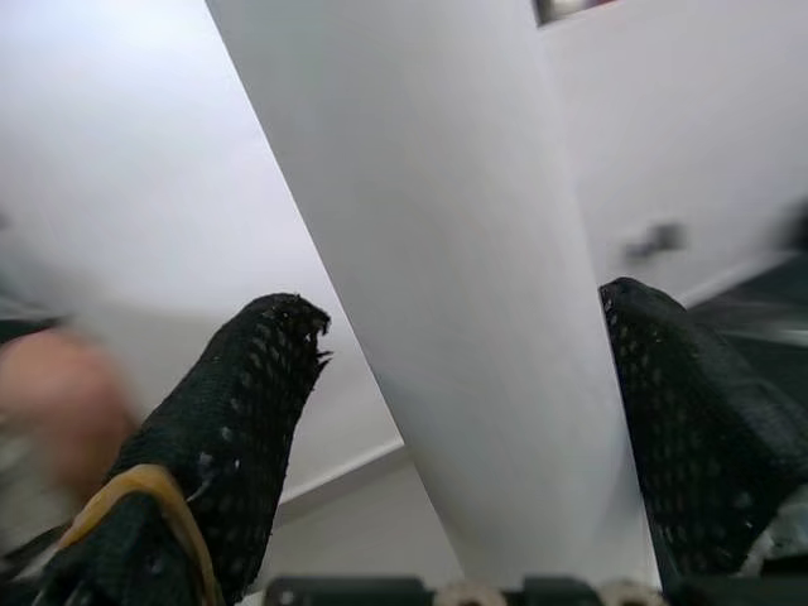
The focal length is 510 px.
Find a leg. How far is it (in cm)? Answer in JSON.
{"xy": [429, 279], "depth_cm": 6.4}
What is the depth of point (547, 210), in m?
0.061
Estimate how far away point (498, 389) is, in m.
0.069
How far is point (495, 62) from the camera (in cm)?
5.4
